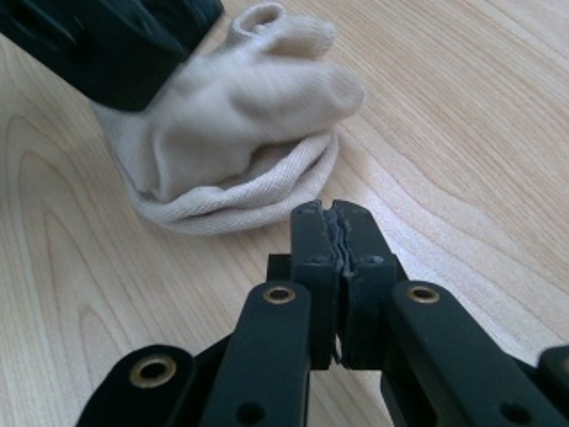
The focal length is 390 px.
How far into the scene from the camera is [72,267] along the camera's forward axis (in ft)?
0.484

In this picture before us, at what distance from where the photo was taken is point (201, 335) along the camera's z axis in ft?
0.415

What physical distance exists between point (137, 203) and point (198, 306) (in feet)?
0.141

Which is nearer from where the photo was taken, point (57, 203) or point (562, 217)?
point (562, 217)

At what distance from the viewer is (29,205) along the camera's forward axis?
16.6 cm

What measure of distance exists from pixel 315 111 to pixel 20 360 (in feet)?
0.430

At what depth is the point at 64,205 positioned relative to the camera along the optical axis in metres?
0.162

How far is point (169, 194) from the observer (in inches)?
5.23

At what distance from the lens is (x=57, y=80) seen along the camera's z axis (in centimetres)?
20.2

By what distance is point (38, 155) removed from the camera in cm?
17.8

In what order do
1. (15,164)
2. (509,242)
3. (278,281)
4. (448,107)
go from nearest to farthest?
(278,281)
(509,242)
(448,107)
(15,164)

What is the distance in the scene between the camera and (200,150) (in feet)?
0.420

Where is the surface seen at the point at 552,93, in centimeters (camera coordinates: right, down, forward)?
(10.4, -4.7, 14.6)

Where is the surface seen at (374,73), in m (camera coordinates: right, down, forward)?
(0.039, -0.061, 0.166)

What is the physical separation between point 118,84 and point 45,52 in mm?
15

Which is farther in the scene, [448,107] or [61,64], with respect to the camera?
[448,107]

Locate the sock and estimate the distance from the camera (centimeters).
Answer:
(249, 134), 12.7 centimeters

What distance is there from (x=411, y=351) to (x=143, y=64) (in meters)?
0.078
